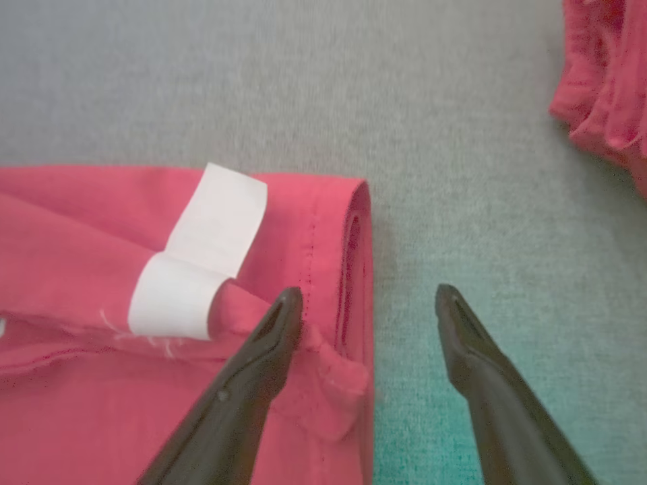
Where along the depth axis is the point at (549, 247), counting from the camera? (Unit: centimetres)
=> The point at (549, 247) sits about 13 cm away.
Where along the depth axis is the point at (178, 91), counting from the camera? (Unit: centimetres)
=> The point at (178, 91) sits about 18 cm away.
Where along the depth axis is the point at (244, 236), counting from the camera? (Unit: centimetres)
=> The point at (244, 236) sits about 12 cm away.
